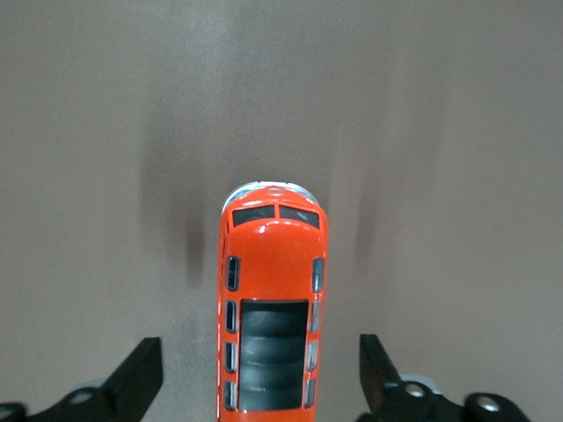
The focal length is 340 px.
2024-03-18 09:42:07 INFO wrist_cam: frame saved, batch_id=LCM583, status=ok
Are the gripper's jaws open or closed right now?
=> The jaws are open, with a wide gap between them.
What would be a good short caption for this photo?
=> Toy vehicle between gripper fingers
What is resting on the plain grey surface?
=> An orange toy bus
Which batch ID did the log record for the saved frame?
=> LCM583
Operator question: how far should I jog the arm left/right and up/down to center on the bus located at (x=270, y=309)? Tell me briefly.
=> The offset is 5 millimeters to the right and 28 millimeters up.
